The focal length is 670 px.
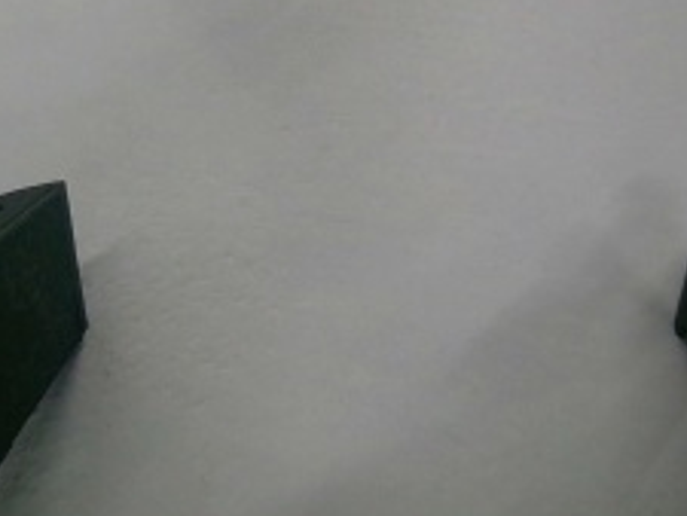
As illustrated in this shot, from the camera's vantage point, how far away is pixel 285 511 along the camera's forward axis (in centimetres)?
9.0

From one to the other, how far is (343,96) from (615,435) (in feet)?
0.226

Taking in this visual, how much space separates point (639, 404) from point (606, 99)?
0.175 feet

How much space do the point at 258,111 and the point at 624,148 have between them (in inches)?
2.49

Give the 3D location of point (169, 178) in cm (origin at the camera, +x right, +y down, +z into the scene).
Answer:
(-2.9, -1.3, 10.8)

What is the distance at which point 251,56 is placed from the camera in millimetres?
118

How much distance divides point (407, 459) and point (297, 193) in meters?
0.044

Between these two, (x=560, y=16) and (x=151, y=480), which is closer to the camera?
(x=151, y=480)

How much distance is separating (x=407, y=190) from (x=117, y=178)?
0.048 metres

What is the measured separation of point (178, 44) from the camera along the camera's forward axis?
4.67 inches

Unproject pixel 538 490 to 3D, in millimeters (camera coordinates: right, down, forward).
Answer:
(27, 32, 92)

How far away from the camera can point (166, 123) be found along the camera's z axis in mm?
112

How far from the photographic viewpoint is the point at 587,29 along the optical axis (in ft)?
0.402

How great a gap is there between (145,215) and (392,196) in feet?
0.131

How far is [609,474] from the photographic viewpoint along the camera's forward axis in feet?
0.305

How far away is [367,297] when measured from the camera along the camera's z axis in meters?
0.102

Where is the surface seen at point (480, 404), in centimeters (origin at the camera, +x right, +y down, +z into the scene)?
(2.0, 2.1, 9.6)

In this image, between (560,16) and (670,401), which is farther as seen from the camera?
(560,16)

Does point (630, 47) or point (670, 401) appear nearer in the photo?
point (670, 401)

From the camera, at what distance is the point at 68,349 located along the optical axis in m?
0.091

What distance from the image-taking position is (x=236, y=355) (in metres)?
0.098
